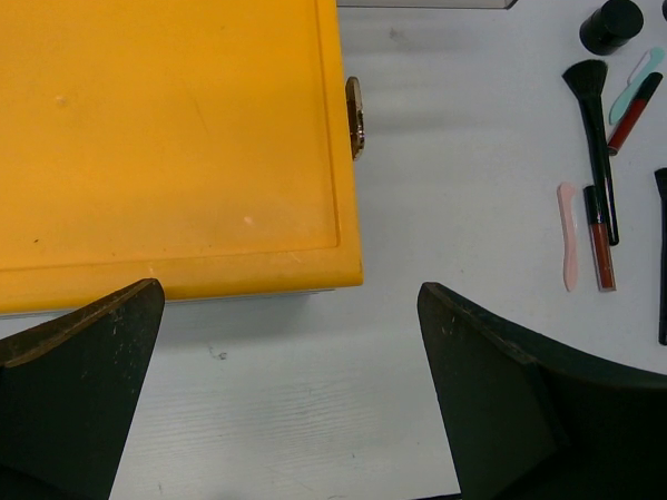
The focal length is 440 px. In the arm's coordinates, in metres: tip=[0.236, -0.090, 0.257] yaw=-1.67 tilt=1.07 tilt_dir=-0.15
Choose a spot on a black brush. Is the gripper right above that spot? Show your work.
Black brush: pixel (595, 133)
Where the gripper would land: (288, 291)
Gap right in the image ~ 0.316 m
Gap up in the image ~ 0.176 m
Image right, in the arm's axes = (cos(yaw), sin(yaw)) = (cos(-1.67), sin(-1.67)) = (-0.099, -0.995)
Image up, in the arm's axes = (-sin(yaw), cos(yaw)) = (0.995, -0.099)
Move = gap right * image right + gap up * image up = 0.316 * (-0.099, -0.995) + 0.176 * (0.995, -0.099) = (0.144, -0.332) m
Target = tip + move = (0.236, -0.090) + (0.144, -0.332) = (0.380, -0.422) m
Length of the move = sqrt(0.144**2 + (-0.332)**2) = 0.362 m
Lined up (within 0.02 m)? 0.362 >= 0.02, so no
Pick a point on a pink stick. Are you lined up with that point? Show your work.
Pink stick: pixel (567, 238)
Where the gripper would land: (288, 291)
Gap right in the image ~ 0.281 m
Gap up in the image ~ 0.070 m
Image right, in the arm's axes = (cos(yaw), sin(yaw)) = (cos(-1.67), sin(-1.67)) = (-0.099, -0.995)
Image up, in the arm's axes = (-sin(yaw), cos(yaw)) = (0.995, -0.099)
Move = gap right * image right + gap up * image up = 0.281 * (-0.099, -0.995) + 0.070 * (0.995, -0.099) = (0.042, -0.287) m
Target = tip + move = (0.236, -0.090) + (0.042, -0.287) = (0.278, -0.377) m
Length of the move = sqrt(0.042**2 + (-0.287)**2) = 0.290 m
Lined up (within 0.02 m)? 0.290 >= 0.02, so no
